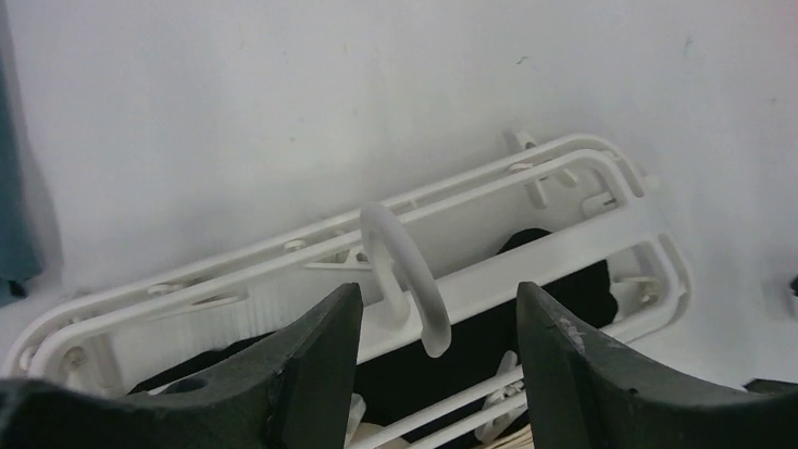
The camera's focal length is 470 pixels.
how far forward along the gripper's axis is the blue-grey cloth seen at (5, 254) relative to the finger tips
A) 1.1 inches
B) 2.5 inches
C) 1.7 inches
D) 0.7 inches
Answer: B)
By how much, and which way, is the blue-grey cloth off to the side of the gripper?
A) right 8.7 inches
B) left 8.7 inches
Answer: B)
